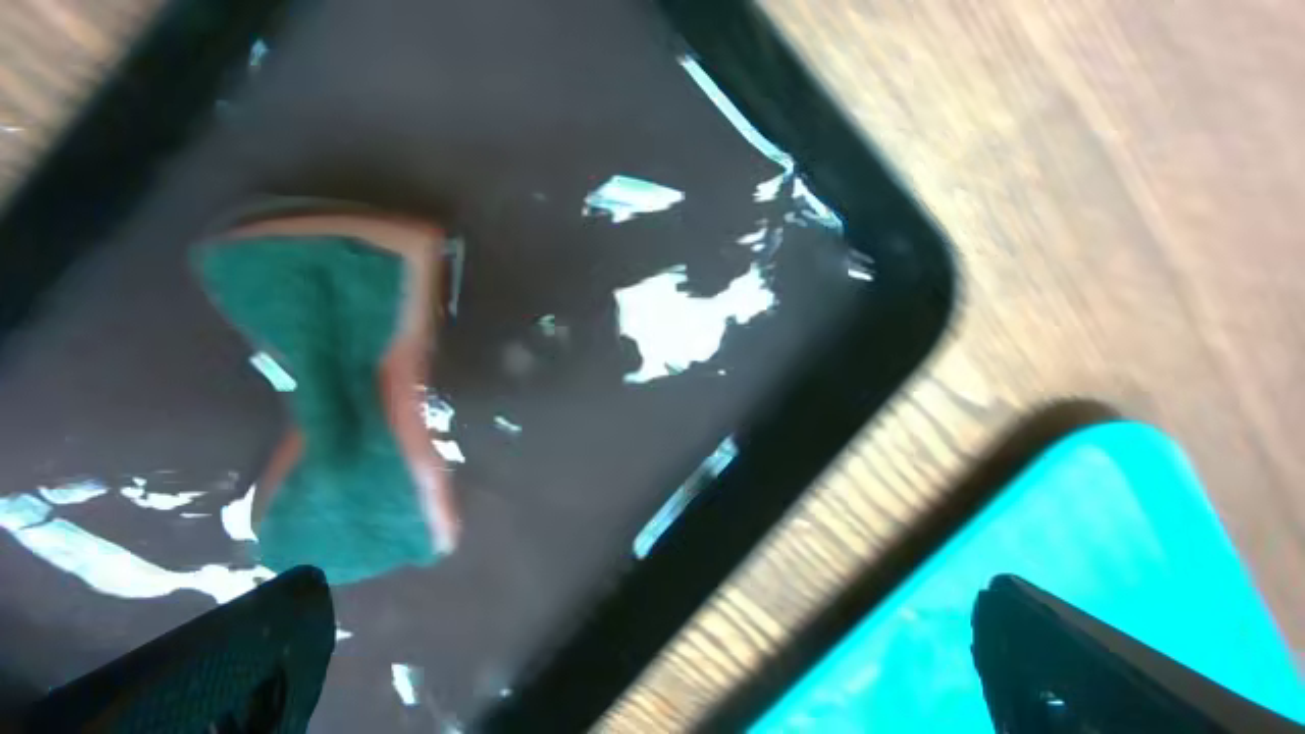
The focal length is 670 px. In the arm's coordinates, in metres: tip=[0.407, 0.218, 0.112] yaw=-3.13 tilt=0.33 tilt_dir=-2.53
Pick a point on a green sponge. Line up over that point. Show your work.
Green sponge: pixel (337, 429)
Spot straight below the gripper: (549, 381)
Offset right in the image ≈ -0.056 m
Offset up in the image ≈ -0.001 m
Image right, in the arm's axes = (cos(yaw), sin(yaw)) = (cos(-3.13), sin(-3.13)) = (-1.000, -0.012)
Image up, in the arm's axes = (-sin(yaw), cos(yaw)) = (0.012, -1.000)
Move = offset right × image right + offset up × image up = -0.056 × (-1.000, -0.012) + (-0.001) × (0.012, -1.000) = (0.056, 0.002) m
Goal = tip + move = (0.407, 0.218) + (0.056, 0.002) = (0.463, 0.220) m
Length of the move = √(0.056² + 0.002²) = 0.056 m
Lined up before the move (within 0.02 m)? 0.056 ≥ 0.02, so no
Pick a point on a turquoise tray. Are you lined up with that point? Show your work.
Turquoise tray: pixel (1112, 547)
Spot straight below the gripper: (549, 381)
Offset right in the image ≈ 0.242 m
Offset up in the image ≈ -0.094 m
Image right, in the arm's axes = (cos(yaw), sin(yaw)) = (cos(-3.13), sin(-3.13)) = (-1.000, -0.012)
Image up, in the arm's axes = (-sin(yaw), cos(yaw)) = (0.012, -1.000)
Move = offset right × image right + offset up × image up = 0.242 × (-1.000, -0.012) + (-0.094) × (0.012, -1.000) = (-0.243, 0.091) m
Goal = tip + move = (0.407, 0.218) + (-0.243, 0.091) = (0.164, 0.309) m
Length of the move = √((-0.243)² + 0.091²) = 0.259 m
Lined up (within 0.02 m)? 0.259 ≥ 0.02, so no
